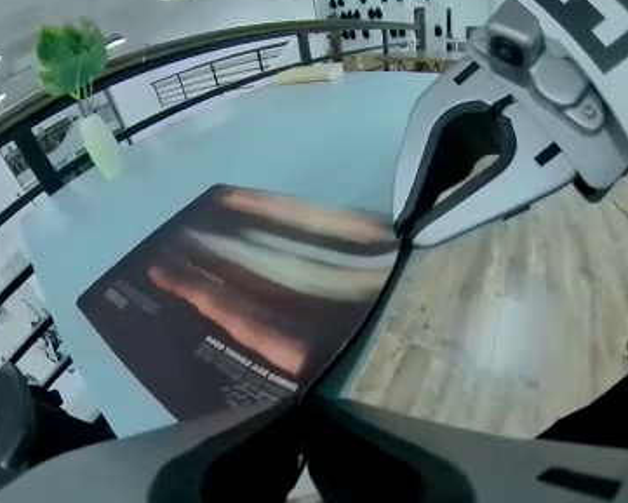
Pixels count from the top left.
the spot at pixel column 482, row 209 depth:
0.127m
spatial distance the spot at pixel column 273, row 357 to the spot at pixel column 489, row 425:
0.118m
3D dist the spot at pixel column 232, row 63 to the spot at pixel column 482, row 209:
5.980m
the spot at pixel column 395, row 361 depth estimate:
0.124m
